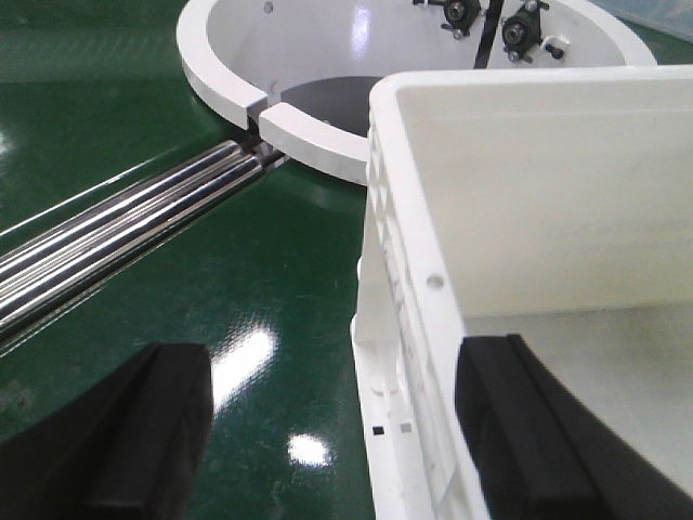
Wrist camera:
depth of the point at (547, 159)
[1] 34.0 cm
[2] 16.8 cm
[1]
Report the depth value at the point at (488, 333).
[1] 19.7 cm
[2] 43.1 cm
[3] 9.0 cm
[2]
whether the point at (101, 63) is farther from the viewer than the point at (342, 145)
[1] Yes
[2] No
[1]
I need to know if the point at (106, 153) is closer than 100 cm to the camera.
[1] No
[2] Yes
[2]
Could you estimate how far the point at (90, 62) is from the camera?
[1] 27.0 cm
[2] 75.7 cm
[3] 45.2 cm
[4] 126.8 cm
[2]
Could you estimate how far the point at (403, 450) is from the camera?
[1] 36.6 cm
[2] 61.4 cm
[1]
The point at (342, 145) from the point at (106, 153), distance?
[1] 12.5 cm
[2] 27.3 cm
[2]
